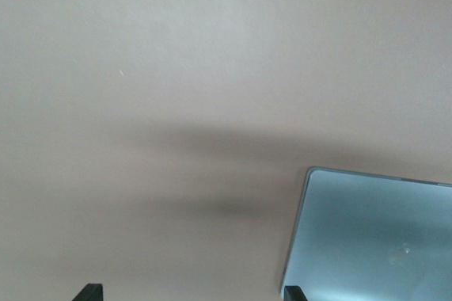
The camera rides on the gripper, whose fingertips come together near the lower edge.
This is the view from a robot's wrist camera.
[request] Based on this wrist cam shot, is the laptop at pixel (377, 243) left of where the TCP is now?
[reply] No.
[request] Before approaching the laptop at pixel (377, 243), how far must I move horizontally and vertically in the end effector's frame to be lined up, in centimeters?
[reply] You'd move 24.9 cm right and 6.2 cm down.
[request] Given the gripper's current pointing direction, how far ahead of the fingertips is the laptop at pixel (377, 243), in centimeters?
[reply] About 27.7 cm along the axis.
